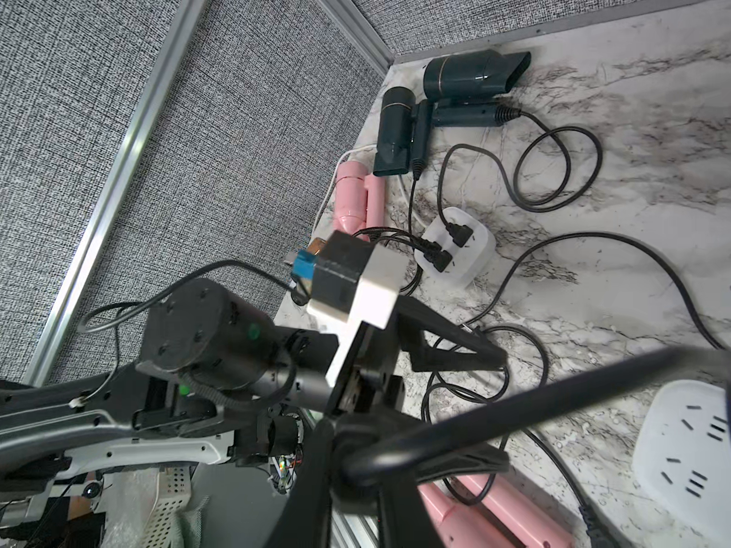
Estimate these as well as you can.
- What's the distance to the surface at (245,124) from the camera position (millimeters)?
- Approx. 674 millimeters.
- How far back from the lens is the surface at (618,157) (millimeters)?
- Approx. 362 millimeters.
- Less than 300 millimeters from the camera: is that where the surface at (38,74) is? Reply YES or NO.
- NO.
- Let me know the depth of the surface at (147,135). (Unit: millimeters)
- Approx. 556 millimeters.
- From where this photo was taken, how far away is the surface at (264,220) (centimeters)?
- Approx. 77.0 centimeters.
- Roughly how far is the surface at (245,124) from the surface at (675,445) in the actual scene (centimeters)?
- Approx. 79.9 centimeters.
